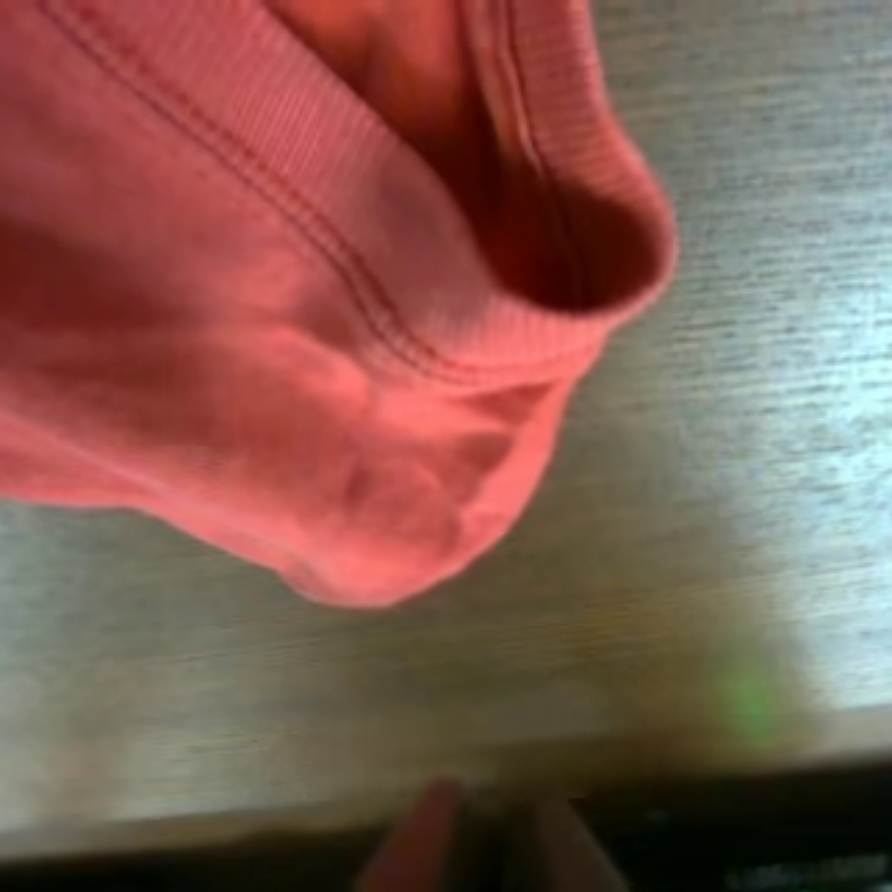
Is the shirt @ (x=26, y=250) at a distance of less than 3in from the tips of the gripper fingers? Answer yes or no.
no
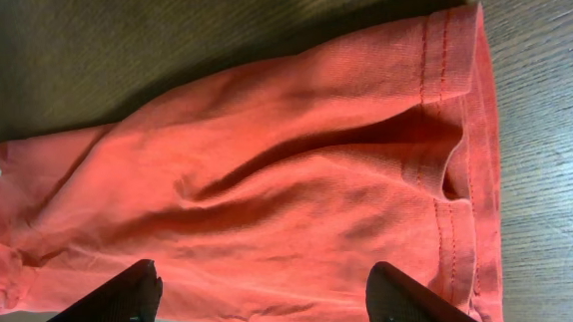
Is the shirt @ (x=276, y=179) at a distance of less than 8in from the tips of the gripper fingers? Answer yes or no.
yes
